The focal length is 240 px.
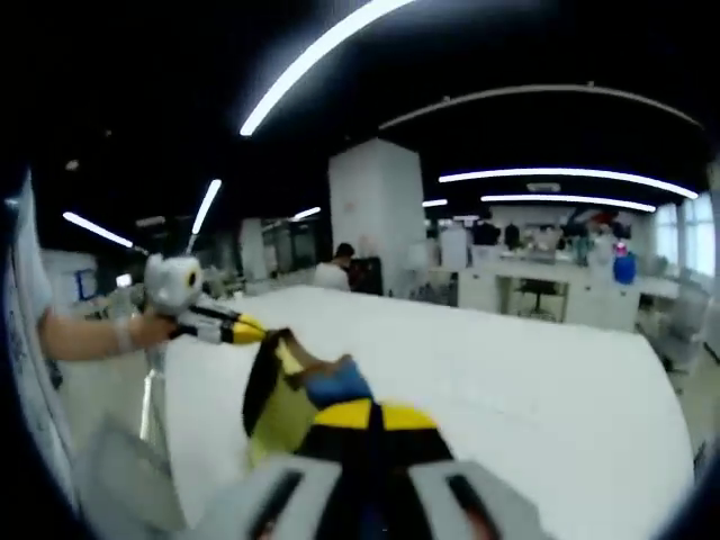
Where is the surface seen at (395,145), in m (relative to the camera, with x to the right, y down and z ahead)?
(0.353, -2.002, 2.827)

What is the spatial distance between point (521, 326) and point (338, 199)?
9.751 ft

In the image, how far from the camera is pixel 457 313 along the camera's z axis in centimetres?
102.1

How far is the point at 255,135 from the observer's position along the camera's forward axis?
2.49m

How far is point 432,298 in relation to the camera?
2907 millimetres

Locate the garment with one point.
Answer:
[281, 411]

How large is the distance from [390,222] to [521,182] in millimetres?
4324

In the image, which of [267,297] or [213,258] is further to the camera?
[213,258]

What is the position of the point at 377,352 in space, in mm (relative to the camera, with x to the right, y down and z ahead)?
(24, 197, 724)

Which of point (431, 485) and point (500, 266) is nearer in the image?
point (431, 485)

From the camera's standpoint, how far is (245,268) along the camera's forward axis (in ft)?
16.53

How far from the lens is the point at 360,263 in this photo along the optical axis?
2.82m

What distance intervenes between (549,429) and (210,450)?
0.65 metres

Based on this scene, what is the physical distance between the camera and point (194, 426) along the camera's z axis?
1.144ft

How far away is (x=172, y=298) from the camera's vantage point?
0.765 ft

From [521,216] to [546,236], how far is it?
1.39 m

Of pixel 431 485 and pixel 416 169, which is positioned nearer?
pixel 431 485

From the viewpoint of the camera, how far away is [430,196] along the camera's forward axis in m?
5.21
